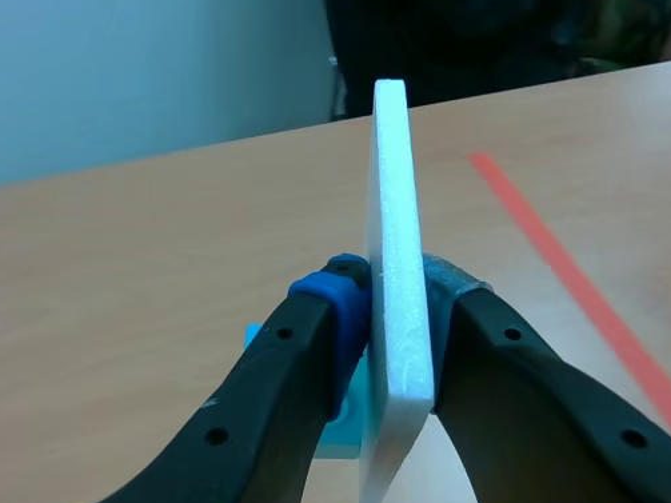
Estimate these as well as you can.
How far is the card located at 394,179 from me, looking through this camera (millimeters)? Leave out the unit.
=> 107
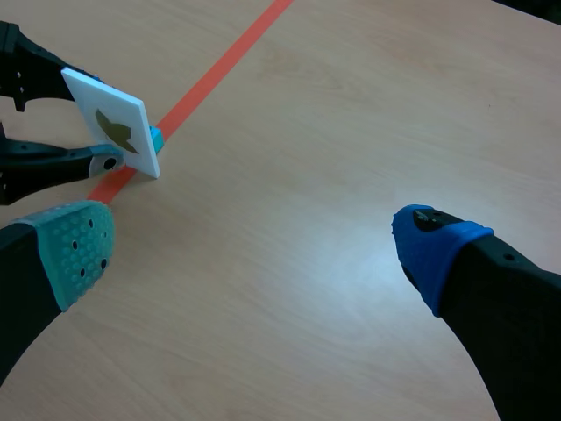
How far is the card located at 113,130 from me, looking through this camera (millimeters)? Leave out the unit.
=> 274
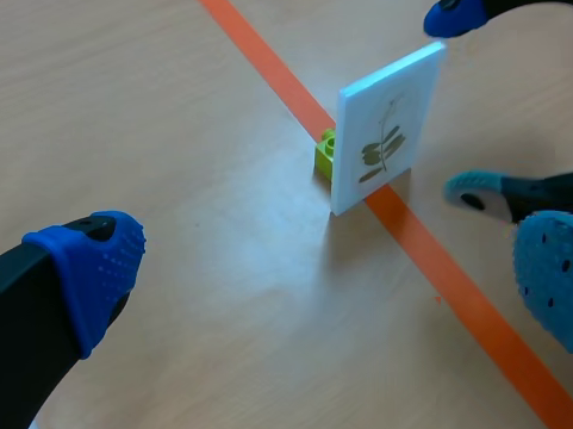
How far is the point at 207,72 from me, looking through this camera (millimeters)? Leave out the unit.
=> 314
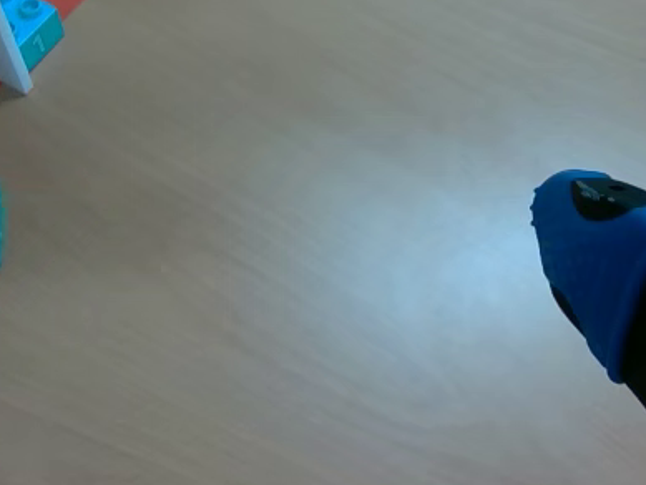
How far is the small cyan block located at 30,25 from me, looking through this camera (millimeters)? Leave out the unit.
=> 292
